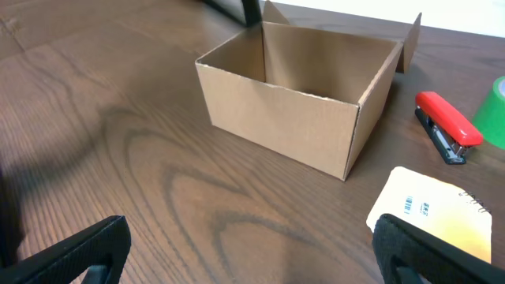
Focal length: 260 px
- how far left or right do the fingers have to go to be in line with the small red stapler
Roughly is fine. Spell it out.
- right by twenty-one centimetres
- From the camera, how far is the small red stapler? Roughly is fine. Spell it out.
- twenty-six centimetres
